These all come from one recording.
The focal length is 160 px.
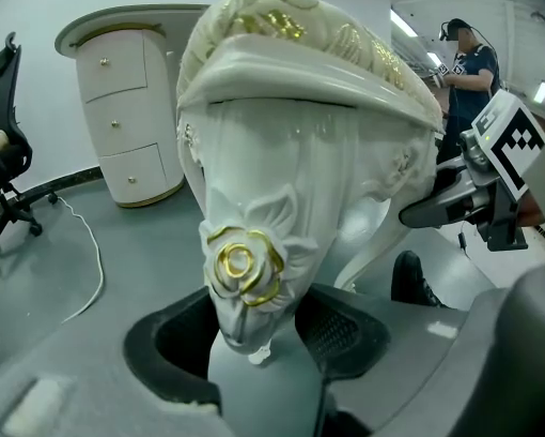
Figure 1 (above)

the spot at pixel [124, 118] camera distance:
0.369 m
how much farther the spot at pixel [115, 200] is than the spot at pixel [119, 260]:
0.162 m
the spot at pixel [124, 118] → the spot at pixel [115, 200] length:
0.375 m
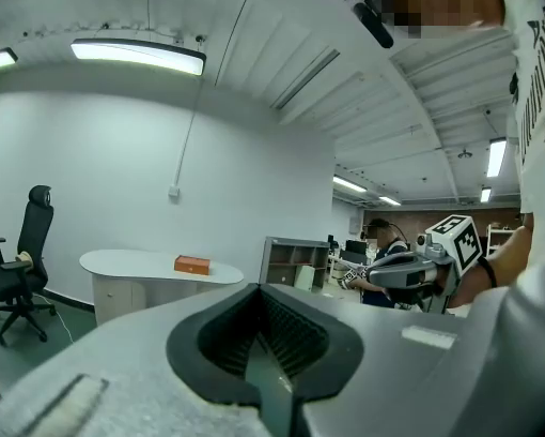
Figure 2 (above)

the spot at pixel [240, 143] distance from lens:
1.575 m
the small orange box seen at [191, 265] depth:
1.034 m
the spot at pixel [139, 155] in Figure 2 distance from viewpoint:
1.116 m
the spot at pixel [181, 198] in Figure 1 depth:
0.667 m
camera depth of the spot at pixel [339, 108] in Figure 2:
1.620 m
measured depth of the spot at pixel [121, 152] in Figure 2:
1.026 m
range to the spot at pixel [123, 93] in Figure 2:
0.931 m
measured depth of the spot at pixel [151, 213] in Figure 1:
0.564 m
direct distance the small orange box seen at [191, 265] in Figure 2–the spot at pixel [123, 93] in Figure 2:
1.804 m
